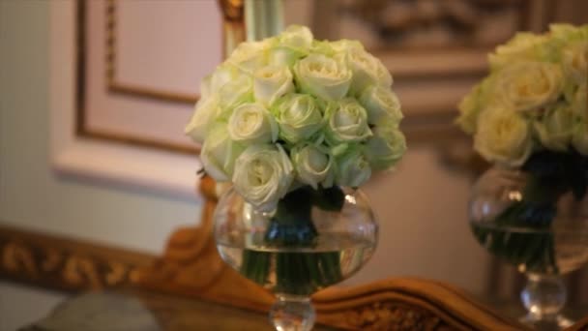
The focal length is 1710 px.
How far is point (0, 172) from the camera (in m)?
2.51
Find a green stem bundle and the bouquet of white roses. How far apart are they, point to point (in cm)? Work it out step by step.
Green stem bundle: at (296, 246), depth ≈ 185.3 cm
Bouquet of white roses: at (296, 140), depth ≈ 176.8 cm
Gap across the image ≈ 11.3 cm
Depth gap = 185.3 - 176.8 = 8.5 cm
Total distance = sqrt(gap across the image^2 + depth gap^2) = sqrt(11.3^2 + 8.5^2) = 14.1 cm
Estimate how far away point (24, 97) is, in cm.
246.2
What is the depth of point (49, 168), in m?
2.48
